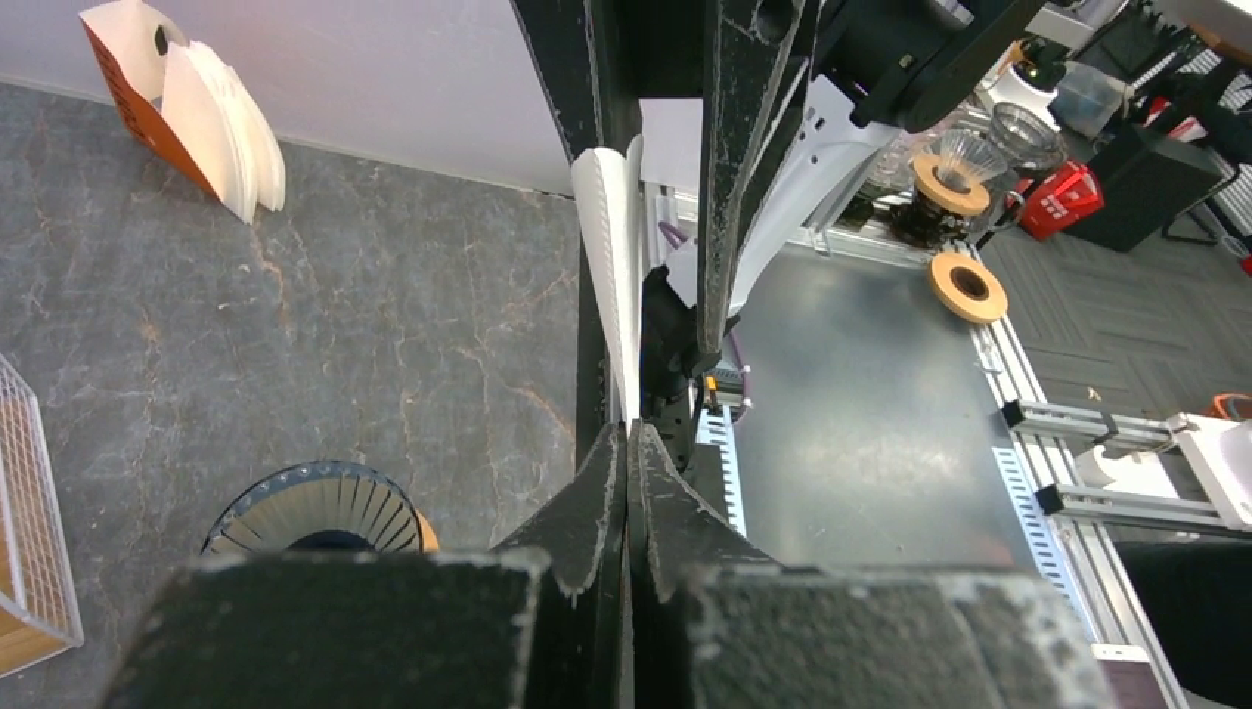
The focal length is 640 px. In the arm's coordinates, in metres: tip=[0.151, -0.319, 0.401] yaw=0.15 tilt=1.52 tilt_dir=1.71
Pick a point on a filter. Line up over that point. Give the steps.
Filter: pixel (328, 505)
Where the gripper would land: (491, 701)
Error right in the picture ≈ -0.108 m
Error up in the picture ≈ 0.065 m
Picture right, in the arm's axes = (cos(yaw), sin(yaw)) = (cos(0.15), sin(0.15)) = (0.989, 0.149)
Picture up, in the arm's axes = (-sin(yaw), cos(yaw)) = (-0.149, 0.989)
Move = error right × picture right + error up × picture up = -0.108 × (0.989, 0.149) + 0.065 × (-0.149, 0.989) = (-0.116, 0.048) m
New position = tip + move = (0.151, -0.319) + (-0.116, 0.048) = (0.035, -0.271) m
Length of the move = √((-0.116)² + 0.048²) = 0.126 m
Lined up to begin with (within 0.02 m)? 0.126 ≥ 0.02, so no
